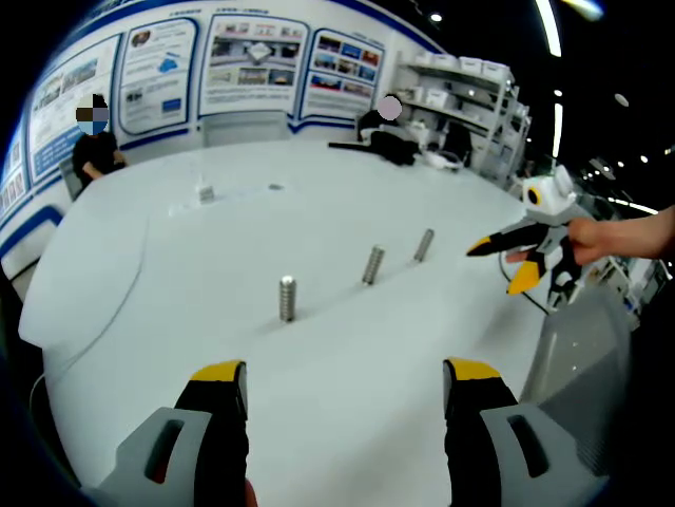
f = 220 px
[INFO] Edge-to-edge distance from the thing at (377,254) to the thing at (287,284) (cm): 10 cm
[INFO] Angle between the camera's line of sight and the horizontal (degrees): 37°
